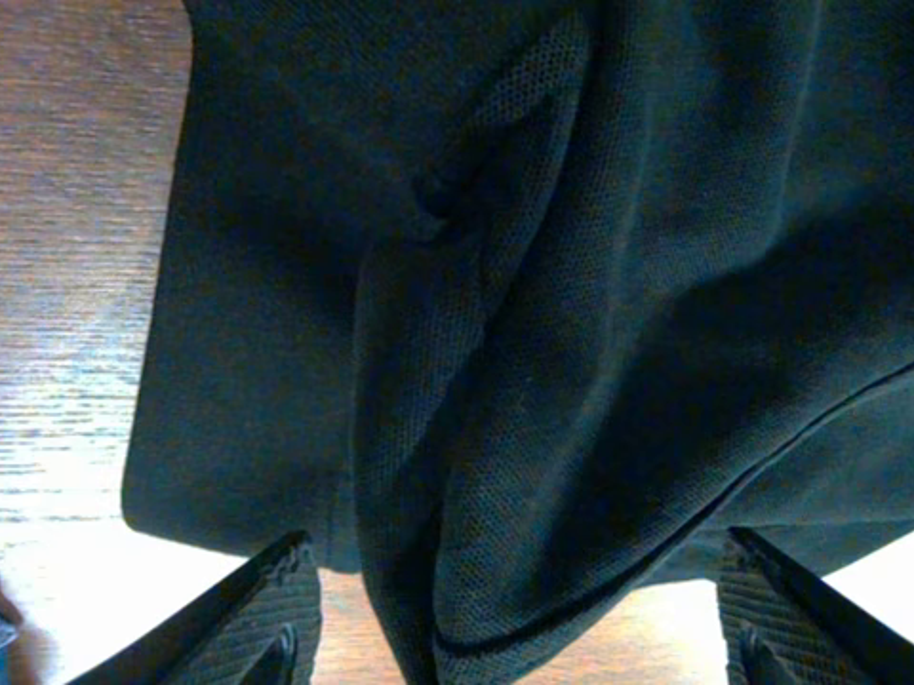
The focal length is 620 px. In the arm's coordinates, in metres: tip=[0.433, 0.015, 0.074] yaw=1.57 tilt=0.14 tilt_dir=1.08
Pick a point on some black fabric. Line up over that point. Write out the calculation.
Black fabric: at (646, 273)
Where the gripper would land: (502, 460)
Offset right in the image ≈ 0.034 m
Offset up in the image ≈ 0.023 m
Image right, in the arm's axes = (cos(yaw), sin(yaw)) = (cos(1.57), sin(1.57)) = (0.001, 1.000)
Image up, in the arm's axes = (-sin(yaw), cos(yaw)) = (-1.000, 0.001)
Move = offset right × image right + offset up × image up = 0.034 × (0.001, 1.000) + 0.023 × (-1.000, 0.001) = (-0.023, 0.034) m
Goal = tip + move = (0.433, 0.015) + (-0.023, 0.034) = (0.410, 0.049) m
Length of the move = √((-0.023)² + 0.034²) = 0.041 m
Lined up already (within 0.02 m)? 0.041 ≥ 0.02, so no
